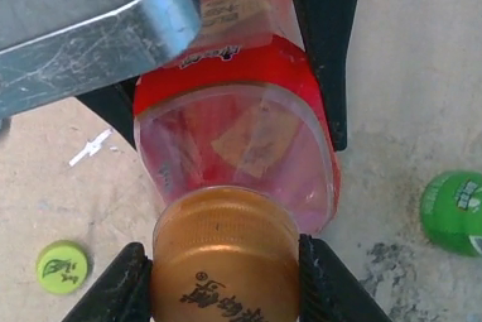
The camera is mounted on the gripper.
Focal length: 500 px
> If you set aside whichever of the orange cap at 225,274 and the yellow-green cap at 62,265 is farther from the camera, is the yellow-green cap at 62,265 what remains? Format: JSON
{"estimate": "no"}
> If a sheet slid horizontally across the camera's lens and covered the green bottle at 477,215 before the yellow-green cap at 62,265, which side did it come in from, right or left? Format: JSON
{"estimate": "right"}
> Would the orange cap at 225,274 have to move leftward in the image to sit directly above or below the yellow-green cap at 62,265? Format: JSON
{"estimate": "yes"}
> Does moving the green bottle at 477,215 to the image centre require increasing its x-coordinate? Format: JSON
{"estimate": "no"}
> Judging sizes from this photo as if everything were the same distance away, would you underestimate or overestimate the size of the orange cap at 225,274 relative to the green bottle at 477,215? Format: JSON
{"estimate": "overestimate"}
